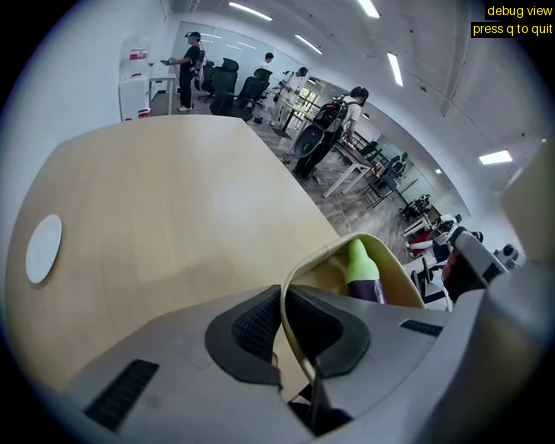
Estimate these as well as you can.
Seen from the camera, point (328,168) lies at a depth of 2.76 meters.
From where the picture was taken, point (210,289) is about 0.18 meters away.
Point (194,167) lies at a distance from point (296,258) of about 0.35 meters.
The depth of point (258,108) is 3.52 meters.
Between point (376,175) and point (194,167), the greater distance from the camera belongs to point (376,175).
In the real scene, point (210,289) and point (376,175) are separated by 4.72 meters, point to point.
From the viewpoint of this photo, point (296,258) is 0.28 meters away.
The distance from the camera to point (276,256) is 0.27 meters.
